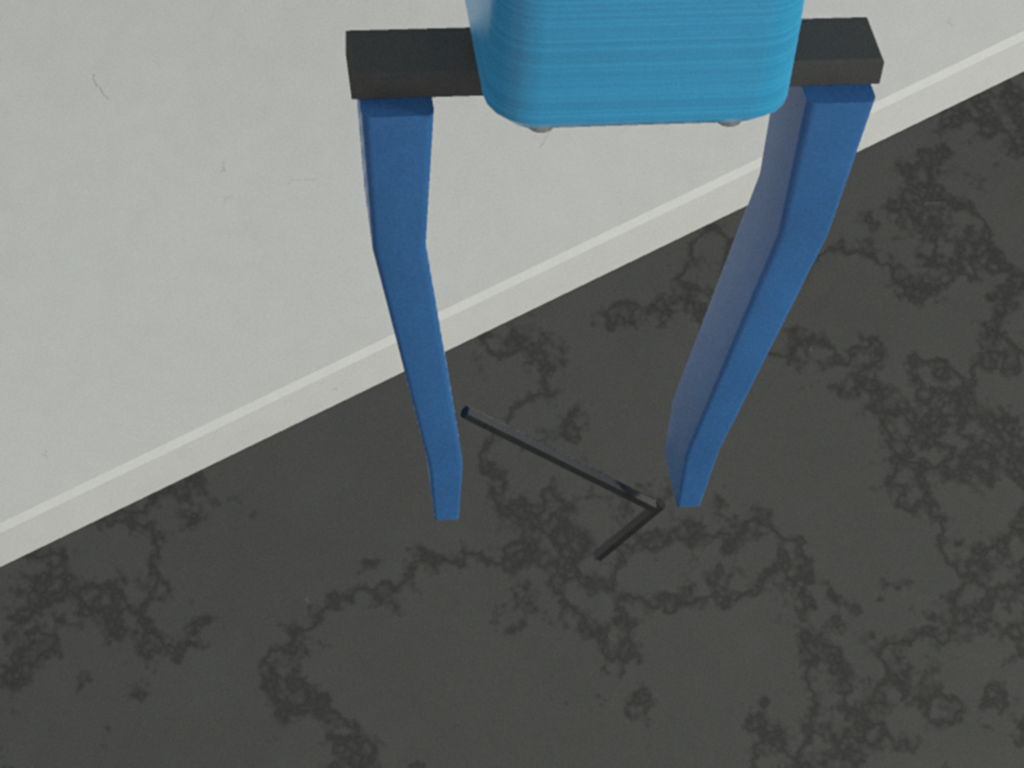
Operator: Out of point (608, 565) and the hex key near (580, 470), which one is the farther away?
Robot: Point (608, 565)
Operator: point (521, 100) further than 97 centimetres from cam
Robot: No
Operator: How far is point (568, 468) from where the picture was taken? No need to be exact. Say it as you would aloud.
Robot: Fifty-two centimetres
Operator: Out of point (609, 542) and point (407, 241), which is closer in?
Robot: Point (407, 241)
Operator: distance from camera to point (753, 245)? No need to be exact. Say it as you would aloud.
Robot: Forty-eight centimetres
